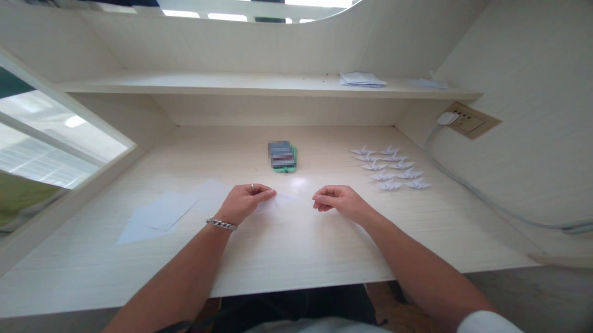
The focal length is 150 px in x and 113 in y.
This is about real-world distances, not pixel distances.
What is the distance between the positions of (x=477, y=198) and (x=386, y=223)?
1.179ft

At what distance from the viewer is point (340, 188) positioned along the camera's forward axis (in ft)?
0.957

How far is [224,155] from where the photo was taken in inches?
19.71

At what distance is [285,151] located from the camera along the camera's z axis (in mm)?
466

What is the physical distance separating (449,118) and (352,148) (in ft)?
0.991

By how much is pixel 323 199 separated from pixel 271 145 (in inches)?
12.47

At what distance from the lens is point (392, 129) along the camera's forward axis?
0.678m

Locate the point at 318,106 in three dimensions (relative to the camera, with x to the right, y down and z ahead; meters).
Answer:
(0.068, -0.338, 0.607)

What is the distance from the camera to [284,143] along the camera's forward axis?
50.6 cm

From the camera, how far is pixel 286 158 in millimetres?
441

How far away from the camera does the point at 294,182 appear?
0.411 m

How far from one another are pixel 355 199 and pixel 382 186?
0.611ft

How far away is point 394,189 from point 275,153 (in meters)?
0.365

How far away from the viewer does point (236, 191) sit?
27.1 cm

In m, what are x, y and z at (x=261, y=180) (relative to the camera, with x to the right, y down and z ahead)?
(-0.116, 0.051, 0.412)

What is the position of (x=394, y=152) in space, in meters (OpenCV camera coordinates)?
(0.324, -0.068, 0.516)

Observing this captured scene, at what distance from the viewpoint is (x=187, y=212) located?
0.330 m
